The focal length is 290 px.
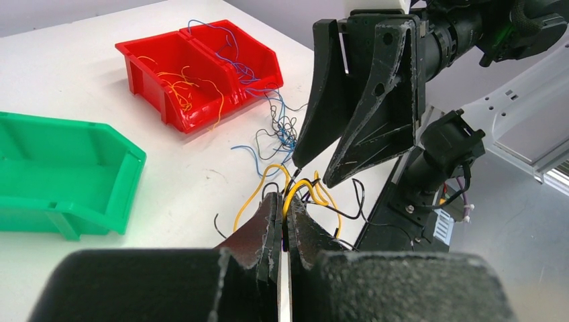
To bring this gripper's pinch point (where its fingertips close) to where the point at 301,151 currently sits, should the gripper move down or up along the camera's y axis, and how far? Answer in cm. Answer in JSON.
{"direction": "up", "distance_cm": 2.9}

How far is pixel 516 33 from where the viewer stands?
0.799ft

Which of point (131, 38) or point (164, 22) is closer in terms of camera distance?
point (131, 38)

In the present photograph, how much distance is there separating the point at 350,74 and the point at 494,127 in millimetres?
306

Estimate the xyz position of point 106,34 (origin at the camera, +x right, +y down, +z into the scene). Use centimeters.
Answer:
(-37.9, -27.1, 60.0)

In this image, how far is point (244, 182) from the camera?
1.481 ft

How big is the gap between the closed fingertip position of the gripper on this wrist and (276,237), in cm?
5.9

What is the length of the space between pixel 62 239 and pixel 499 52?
0.49 metres

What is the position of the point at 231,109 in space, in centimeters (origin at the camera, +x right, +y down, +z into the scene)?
(-9.9, -9.6, 51.1)

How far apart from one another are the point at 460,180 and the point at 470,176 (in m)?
0.08

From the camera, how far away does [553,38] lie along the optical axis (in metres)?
0.25

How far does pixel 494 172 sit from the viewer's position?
0.65 m

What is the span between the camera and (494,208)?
0.57 metres

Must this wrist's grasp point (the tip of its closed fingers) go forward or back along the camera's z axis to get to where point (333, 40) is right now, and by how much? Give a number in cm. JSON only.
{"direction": "forward", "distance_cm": 8.2}

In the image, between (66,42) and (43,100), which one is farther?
(66,42)

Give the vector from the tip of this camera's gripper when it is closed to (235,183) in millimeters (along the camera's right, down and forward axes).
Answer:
(-78, 11, 296)

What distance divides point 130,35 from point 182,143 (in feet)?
1.08

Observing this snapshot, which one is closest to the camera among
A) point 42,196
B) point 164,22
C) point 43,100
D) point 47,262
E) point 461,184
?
point 47,262

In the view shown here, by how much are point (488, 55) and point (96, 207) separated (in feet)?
1.52

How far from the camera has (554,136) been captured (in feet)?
2.17

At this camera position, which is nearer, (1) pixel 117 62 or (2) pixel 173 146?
(2) pixel 173 146

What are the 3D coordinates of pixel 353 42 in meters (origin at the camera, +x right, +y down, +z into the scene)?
(0.052, -0.096, 0.229)

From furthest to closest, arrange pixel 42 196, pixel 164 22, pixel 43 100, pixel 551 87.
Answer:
pixel 164 22, pixel 43 100, pixel 551 87, pixel 42 196

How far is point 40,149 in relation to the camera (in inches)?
14.31

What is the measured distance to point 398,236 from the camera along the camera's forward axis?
0.46 metres

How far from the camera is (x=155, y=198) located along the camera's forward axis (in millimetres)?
396

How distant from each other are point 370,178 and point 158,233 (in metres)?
0.36
